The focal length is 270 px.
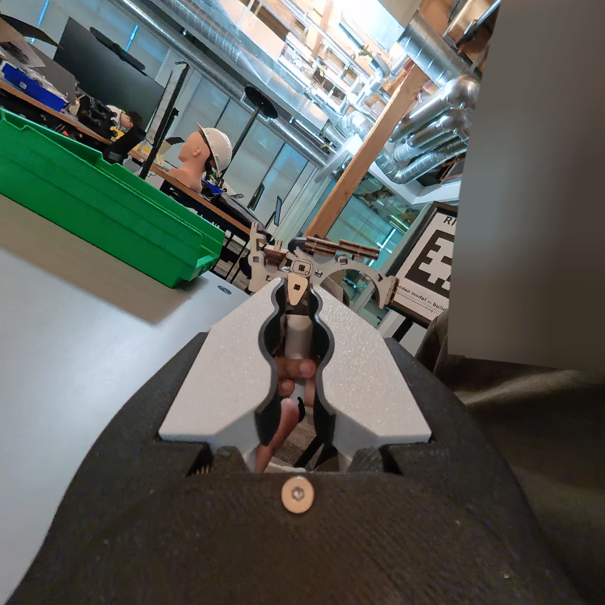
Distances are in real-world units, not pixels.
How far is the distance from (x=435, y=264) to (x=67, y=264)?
2.400 ft

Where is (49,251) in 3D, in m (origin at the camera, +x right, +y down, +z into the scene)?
(-0.300, -0.061, 0.325)

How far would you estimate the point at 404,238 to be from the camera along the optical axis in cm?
396.9

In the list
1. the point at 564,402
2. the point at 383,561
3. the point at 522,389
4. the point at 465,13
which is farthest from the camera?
the point at 465,13

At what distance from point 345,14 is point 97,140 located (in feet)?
8.49

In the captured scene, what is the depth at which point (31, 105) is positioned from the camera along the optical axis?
81.52 inches

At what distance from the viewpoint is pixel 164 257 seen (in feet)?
1.37

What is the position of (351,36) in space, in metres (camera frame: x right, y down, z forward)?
(0.427, -2.326, 2.446)

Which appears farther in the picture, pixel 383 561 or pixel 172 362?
pixel 172 362

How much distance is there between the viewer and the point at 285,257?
0.574ft

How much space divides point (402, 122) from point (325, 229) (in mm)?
1338

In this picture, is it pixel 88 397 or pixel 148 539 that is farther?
pixel 88 397

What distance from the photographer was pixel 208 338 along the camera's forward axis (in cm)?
9.3

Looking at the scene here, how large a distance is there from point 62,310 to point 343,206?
9.559 feet

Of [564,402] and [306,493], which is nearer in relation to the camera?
[306,493]

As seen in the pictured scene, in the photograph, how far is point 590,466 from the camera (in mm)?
147

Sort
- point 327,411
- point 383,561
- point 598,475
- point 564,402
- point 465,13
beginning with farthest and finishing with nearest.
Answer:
1. point 465,13
2. point 564,402
3. point 598,475
4. point 327,411
5. point 383,561

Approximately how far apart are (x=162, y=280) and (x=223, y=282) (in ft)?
0.69

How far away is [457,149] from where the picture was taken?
9.731ft

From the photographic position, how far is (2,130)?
0.35m

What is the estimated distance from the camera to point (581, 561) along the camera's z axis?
12.7 cm

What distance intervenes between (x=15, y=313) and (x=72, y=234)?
9.32 inches

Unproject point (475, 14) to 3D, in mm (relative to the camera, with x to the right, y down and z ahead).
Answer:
(1339, -2231, 2169)
